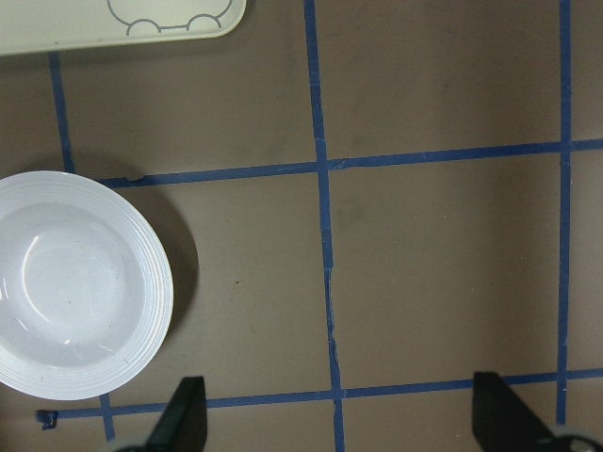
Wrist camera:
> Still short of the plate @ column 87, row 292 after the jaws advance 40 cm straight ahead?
Nope.
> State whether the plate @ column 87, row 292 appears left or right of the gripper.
Left.
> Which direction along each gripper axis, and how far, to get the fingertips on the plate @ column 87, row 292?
23.1 cm to the left, 3.4 cm down and 27.7 cm forward.
